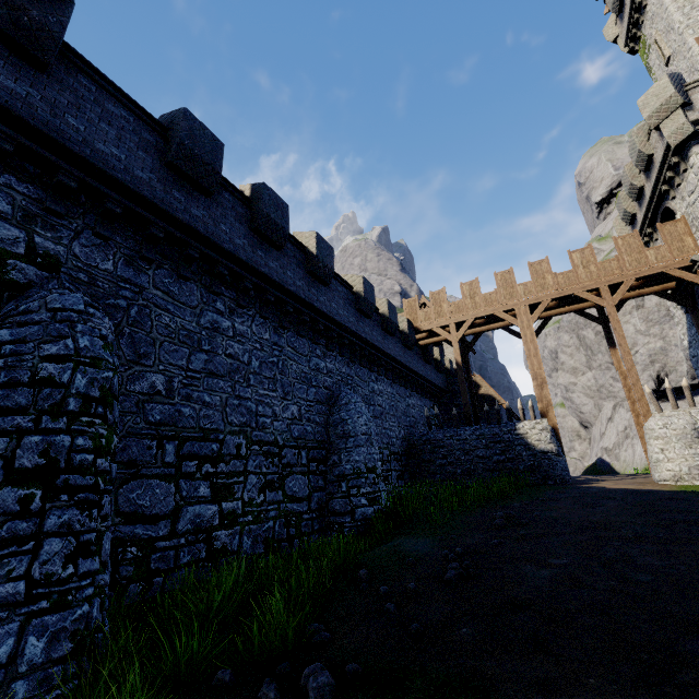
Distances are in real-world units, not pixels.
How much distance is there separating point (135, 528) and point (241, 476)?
114 inches

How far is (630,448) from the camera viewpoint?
39594 mm

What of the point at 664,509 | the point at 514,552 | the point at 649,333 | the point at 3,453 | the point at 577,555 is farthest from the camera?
the point at 649,333

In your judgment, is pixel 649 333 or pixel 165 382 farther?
pixel 649 333

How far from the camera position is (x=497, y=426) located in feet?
61.1

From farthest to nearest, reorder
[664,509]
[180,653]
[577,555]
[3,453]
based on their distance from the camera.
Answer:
[664,509], [577,555], [180,653], [3,453]

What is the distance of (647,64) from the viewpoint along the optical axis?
2477 centimetres

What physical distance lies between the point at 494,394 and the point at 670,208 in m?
16.5

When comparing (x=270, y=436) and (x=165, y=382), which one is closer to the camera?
(x=165, y=382)

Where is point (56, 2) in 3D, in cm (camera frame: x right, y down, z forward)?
(-574, -678, 684)

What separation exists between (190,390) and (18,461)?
4.11 meters

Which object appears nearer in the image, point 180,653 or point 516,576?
point 180,653

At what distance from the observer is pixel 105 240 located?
7.65 metres

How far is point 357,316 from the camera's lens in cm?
1717

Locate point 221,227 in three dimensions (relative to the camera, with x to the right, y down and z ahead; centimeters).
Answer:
(-375, -356, 1022)

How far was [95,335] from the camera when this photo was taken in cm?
612

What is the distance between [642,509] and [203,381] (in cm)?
1269

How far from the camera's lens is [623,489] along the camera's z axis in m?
12.7

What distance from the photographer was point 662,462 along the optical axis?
14938 millimetres

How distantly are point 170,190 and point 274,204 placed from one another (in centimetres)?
375

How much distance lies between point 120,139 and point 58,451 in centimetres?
703

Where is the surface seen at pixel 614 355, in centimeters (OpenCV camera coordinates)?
(1482, 34, 1956)

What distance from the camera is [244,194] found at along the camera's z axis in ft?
37.8
